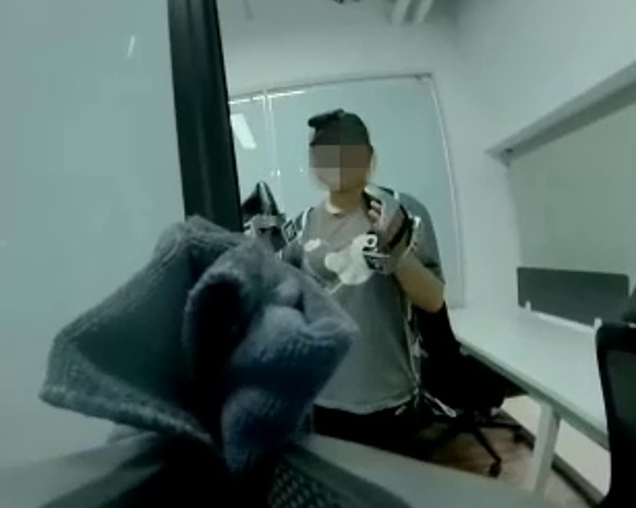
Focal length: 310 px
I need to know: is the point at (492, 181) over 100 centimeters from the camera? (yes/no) Yes.
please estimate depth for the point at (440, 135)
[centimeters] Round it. 215
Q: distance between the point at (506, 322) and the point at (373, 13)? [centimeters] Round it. 220
